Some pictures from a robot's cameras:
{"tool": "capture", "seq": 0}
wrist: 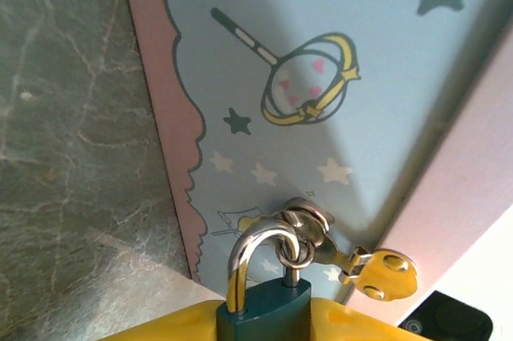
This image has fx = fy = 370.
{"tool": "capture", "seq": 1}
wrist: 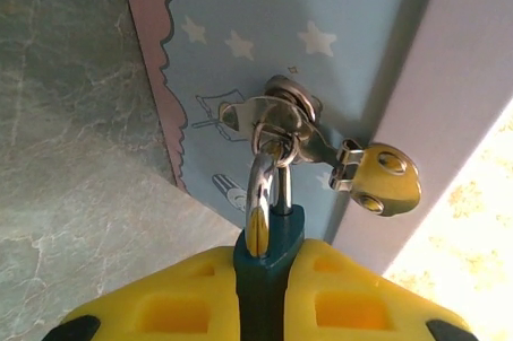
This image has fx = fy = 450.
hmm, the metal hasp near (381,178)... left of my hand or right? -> Right.
